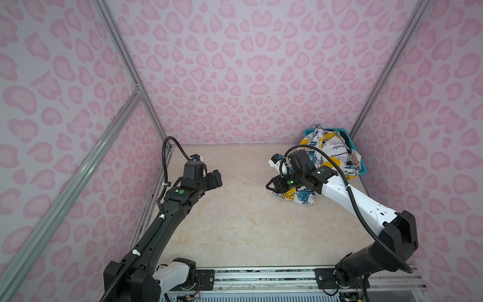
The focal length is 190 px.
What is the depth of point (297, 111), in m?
1.086
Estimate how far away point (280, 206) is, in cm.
95.6
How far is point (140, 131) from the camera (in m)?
0.983
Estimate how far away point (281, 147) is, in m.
1.227
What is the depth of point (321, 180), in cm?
56.1
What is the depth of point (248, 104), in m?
1.048
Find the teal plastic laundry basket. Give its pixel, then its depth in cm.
(306, 132), 115.6 cm
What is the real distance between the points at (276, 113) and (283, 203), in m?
0.508
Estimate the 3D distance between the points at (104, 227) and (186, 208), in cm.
47.0
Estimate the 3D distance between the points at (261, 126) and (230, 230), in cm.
62.9
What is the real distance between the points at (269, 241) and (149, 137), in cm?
84.4
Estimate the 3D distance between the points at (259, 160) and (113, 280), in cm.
88.6
